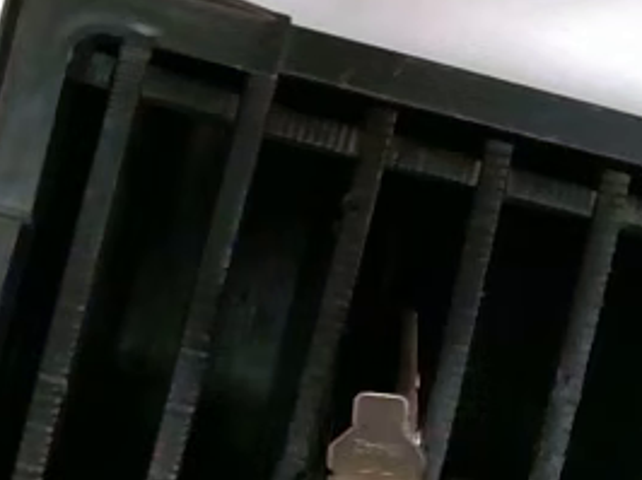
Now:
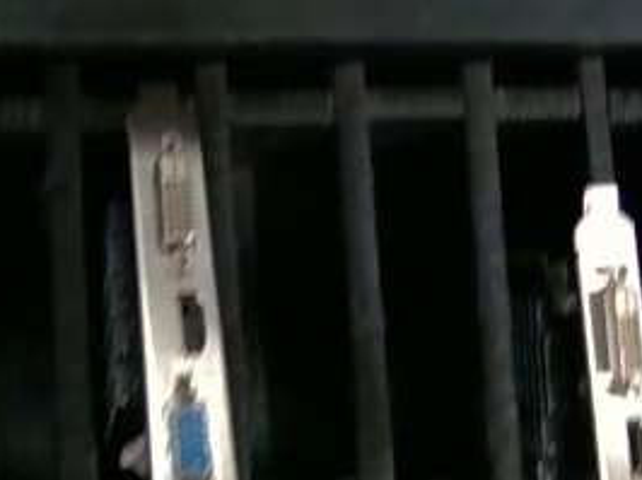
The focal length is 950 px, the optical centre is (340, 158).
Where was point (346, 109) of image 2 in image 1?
[604, 209]
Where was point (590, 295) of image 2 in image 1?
out of view
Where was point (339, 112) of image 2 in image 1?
[597, 209]
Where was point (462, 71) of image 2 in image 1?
out of view
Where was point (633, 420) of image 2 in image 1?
out of view
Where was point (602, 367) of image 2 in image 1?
out of view
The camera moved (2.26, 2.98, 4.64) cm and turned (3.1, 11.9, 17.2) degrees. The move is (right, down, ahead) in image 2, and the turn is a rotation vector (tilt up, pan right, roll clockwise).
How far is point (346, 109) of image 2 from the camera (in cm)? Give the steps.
In image 1: (604, 209)
Lens distortion: small
Without the rotation = (604, 209) rotated by (-3.1, -11.9, -17.2) degrees = (414, 208)
Parallax in y = 208 - 109 = 99 px
Pixels from centre = 208 - 158 = 50 px
Depth = (focal length · move down - pixels from centre · move ahead) / parallax = (950 · 2.98 - 50 · 4.64) / 99 = (2831 - 232) / 99 = 2599 / 99 = 26.3 cm
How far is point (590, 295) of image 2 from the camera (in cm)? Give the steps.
In image 1: out of view, so can't triangulate
Depth by eye ≈ 24.5 cm
